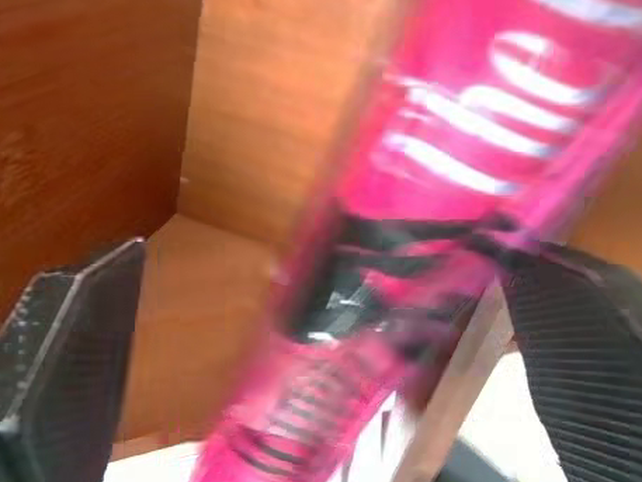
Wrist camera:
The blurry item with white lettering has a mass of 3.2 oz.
Prompt: Along the viewing direction, how far away is the spot at x=439, y=193?
Response: 8.1 cm

Prompt: How far is the spot at x=561, y=59 from where the picture was taken?
Response: 7.0 cm

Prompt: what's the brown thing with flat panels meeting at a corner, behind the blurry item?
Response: Looks like a wooden shelf or box

Prompt: Tell me if the spot at x=188, y=211 is nearer to the camera than 24 cm.
Response: no

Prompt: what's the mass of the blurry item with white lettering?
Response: Its mass is 3.2 oz.

Prompt: How far are the spot at x=542, y=283 and the spot at x=439, y=193 from each other?
Response: 2.3 cm

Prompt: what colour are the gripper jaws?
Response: Black or dark grey

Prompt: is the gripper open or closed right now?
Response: The gripper is open, with its two jaws well apart.

